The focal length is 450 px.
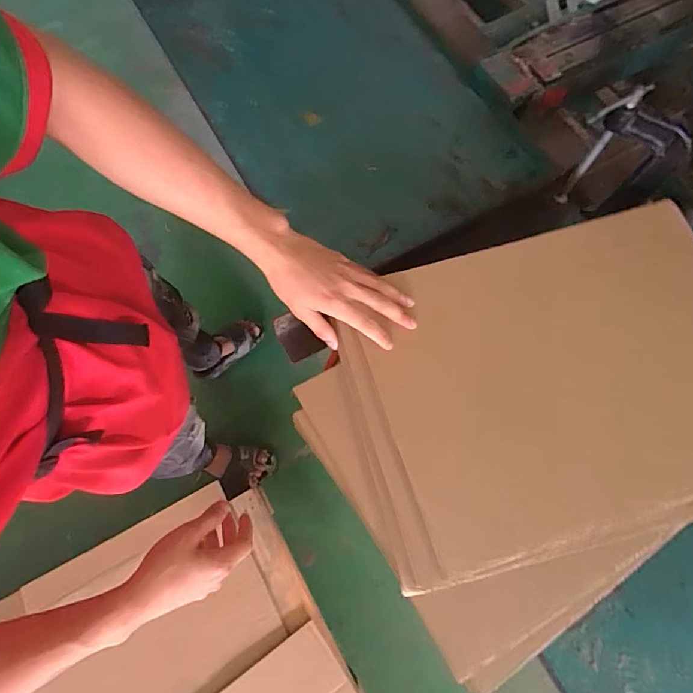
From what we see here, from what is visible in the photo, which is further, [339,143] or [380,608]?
[380,608]

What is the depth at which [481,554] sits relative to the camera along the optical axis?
442 mm

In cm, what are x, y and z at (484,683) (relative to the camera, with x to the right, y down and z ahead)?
(12.8, 31.5, 42.9)

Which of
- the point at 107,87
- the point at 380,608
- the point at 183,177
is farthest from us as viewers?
the point at 380,608

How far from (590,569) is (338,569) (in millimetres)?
923

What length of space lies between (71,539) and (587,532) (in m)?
1.324

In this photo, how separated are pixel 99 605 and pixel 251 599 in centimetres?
81.1

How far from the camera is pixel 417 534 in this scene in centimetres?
44.4

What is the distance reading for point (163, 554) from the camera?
425 mm

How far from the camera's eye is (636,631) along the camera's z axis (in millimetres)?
509

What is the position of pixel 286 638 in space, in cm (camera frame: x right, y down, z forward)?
(-14.4, 68.5, 104.8)

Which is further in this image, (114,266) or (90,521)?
(90,521)

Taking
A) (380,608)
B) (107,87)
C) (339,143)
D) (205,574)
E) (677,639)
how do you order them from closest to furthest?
(107,87)
(205,574)
(677,639)
(339,143)
(380,608)

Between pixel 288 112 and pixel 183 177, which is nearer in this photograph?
pixel 183 177

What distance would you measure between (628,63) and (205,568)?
100.3cm

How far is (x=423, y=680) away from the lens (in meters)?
1.173

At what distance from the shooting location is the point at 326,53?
0.757 meters

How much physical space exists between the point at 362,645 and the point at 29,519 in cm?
98.1

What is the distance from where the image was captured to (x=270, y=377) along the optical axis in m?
1.394

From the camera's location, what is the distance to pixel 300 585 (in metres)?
1.106

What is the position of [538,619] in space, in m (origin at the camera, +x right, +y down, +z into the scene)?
(0.186, 0.267, 0.450)

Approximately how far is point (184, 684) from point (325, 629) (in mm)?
351

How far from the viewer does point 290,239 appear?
1.481ft
